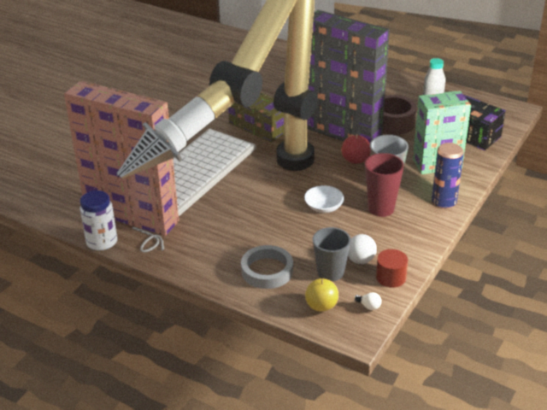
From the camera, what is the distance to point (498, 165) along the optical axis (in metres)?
2.009

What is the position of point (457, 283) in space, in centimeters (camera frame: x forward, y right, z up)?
(266.9, 53.8, -22.9)

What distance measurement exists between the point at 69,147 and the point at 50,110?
177mm

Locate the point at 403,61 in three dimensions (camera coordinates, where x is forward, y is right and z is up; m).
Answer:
(3.726, 0.532, 0.588)

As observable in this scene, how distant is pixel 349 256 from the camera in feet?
5.698

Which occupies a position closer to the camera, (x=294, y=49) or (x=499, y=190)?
(x=294, y=49)

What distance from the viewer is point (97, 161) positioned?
179.4cm

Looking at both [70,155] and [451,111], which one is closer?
[451,111]

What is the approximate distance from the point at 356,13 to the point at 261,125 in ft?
7.033

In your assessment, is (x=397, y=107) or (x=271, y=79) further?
(x=271, y=79)

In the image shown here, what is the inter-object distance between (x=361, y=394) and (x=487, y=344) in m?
0.393

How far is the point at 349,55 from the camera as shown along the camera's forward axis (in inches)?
76.77

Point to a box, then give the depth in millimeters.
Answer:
(348, 76), 1983 millimeters

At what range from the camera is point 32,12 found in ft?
8.700

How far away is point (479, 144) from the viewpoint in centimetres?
205.4

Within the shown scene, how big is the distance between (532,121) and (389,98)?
34.0 centimetres

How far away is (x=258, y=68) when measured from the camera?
1.624 metres

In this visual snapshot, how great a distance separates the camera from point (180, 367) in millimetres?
2425
